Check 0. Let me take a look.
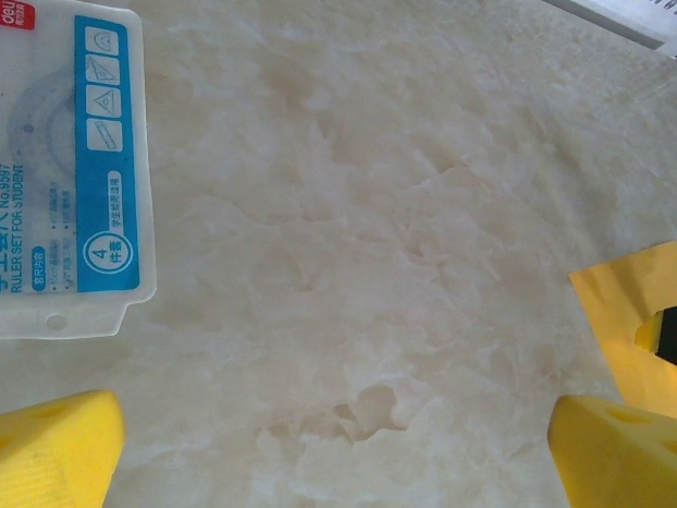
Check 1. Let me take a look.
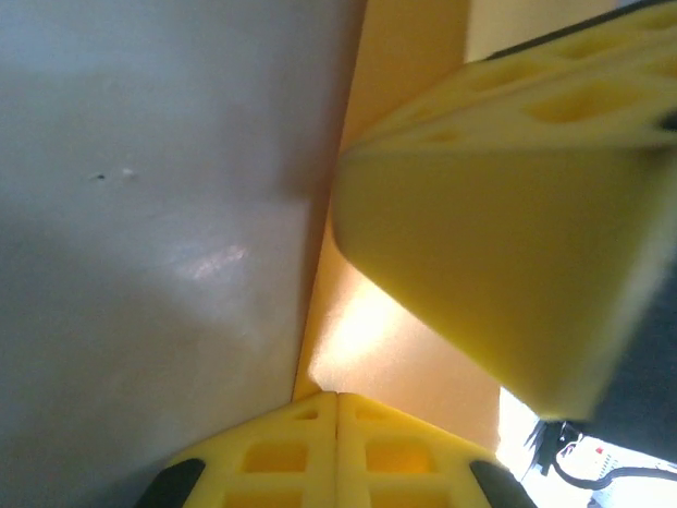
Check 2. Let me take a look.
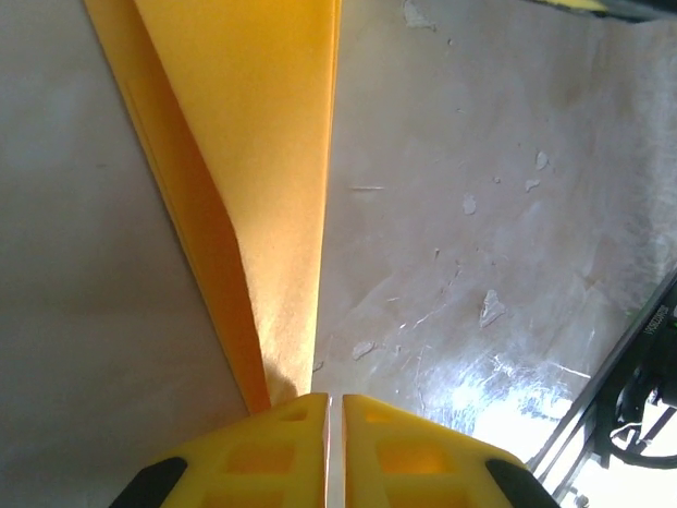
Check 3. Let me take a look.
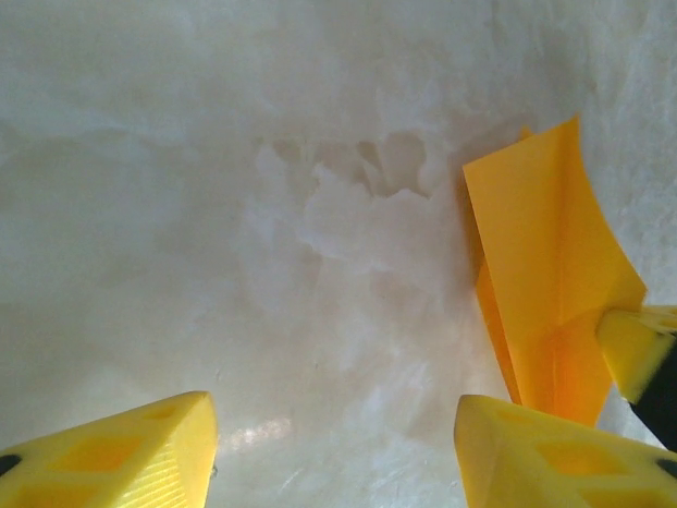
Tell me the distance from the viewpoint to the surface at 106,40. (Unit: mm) About 103 millimetres.
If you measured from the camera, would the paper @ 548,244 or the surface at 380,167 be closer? It's the surface at 380,167.
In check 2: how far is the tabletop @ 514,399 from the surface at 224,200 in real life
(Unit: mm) Just about 160 millimetres.
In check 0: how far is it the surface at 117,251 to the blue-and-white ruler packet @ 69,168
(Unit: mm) ~47 millimetres
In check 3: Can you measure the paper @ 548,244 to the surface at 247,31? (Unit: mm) 174 millimetres or so.
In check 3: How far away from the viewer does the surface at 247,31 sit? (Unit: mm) About 127 millimetres.
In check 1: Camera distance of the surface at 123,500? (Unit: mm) Maybe 62 millimetres.
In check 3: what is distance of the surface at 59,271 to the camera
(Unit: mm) It's 98 millimetres away.
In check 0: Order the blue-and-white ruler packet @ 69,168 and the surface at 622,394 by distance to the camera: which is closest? The blue-and-white ruler packet @ 69,168 is in front.
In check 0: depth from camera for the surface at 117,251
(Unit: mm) Estimated at 202 millimetres.
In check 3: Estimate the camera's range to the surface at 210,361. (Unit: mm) Somewhere near 124 millimetres.
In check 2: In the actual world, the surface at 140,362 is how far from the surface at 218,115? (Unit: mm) approx 43 millimetres
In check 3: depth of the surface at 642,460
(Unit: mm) About 64 millimetres.
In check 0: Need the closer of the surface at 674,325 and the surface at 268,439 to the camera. Going with the surface at 268,439.
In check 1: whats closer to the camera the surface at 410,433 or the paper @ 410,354 The surface at 410,433, by the look of it.
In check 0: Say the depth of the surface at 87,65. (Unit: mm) That's 225 millimetres.
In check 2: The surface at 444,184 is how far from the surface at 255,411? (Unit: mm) approx 77 millimetres
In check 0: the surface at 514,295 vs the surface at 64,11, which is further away The surface at 514,295 is more distant.
